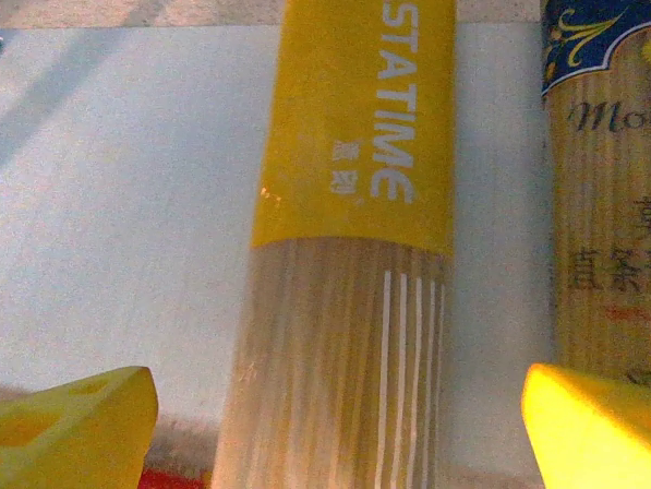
With pixel x growing to the right, is the blue-ended pack near (609, 183)'s x-coordinate smaller or larger than the gripper's in the camera image?

Larger.

If this image were projected onto a see-through screen, is the blue-ended pack near (609, 183) on the left or right for viewers behind the screen?

Left.

